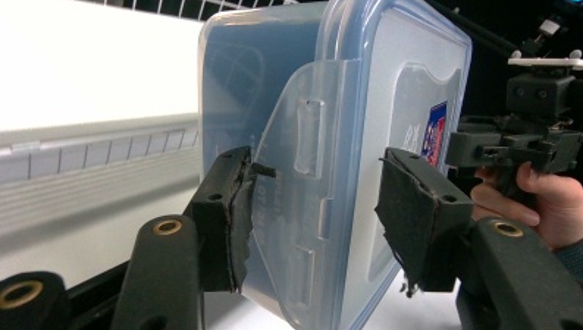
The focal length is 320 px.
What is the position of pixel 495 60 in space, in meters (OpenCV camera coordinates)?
(0.623, -0.319, 0.971)

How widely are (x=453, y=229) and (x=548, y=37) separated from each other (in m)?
1.183

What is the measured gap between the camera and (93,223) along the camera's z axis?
31.9cm

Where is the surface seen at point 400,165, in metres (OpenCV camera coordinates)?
(0.032, 0.000, 0.094)

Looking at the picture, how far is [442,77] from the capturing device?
0.208 meters

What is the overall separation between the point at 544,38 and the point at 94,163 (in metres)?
1.186

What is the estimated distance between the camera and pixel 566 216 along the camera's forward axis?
10.70 inches

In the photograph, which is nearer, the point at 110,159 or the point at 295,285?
the point at 295,285

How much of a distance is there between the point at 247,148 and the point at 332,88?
0.129 feet

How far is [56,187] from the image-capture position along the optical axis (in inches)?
13.10

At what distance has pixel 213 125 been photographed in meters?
0.148

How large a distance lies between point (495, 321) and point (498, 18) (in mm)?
1195

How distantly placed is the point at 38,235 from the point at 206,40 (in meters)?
0.273

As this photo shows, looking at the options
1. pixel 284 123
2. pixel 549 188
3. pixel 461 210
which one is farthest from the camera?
pixel 549 188

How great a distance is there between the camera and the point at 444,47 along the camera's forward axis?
196 mm

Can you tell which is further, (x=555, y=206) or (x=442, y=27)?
(x=555, y=206)

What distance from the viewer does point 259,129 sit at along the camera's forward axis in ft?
0.409

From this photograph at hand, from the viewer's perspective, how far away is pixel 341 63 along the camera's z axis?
0.088 metres

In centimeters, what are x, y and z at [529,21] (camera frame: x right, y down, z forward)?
(70.7, -42.8, 94.6)

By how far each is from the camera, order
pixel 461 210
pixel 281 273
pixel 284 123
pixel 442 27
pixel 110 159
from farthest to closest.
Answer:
pixel 110 159, pixel 442 27, pixel 281 273, pixel 284 123, pixel 461 210

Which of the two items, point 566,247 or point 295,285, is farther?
point 566,247

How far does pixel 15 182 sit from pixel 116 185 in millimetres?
91

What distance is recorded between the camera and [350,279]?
12.1 cm
